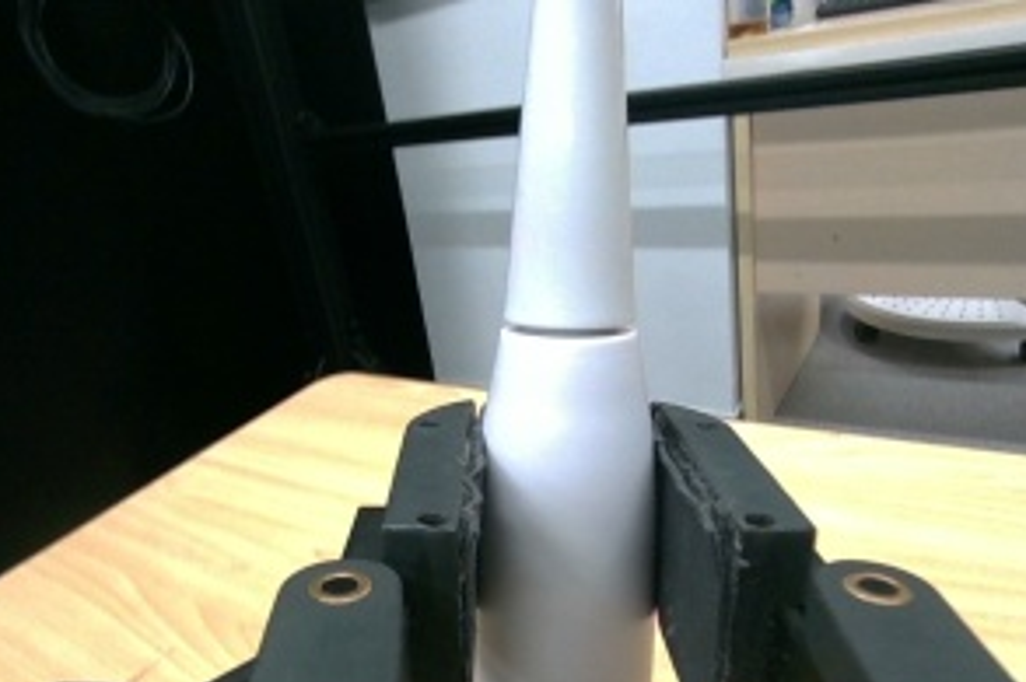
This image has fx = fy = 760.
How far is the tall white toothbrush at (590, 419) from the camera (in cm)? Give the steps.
Actual size ≈ 2.1 cm
Endpoints: (485, 418), (649, 421)
Apparent size = √((649 - 485)² + (421 - 418)²) = 164 px
Distance from the camera = focal length · actual size / apparent size = 760 · 2.1 / 164 = 9.7 cm
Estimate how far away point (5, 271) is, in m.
1.062
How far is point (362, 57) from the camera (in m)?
1.280
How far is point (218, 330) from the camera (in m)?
1.356
